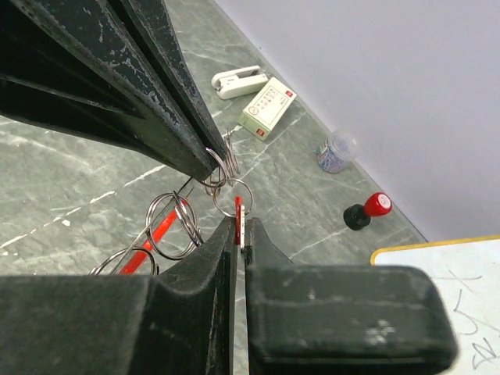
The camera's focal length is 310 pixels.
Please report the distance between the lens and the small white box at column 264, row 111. From the lens, the small white box at column 264, row 111 is about 504 millimeters away.
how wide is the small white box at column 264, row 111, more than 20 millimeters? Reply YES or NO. YES
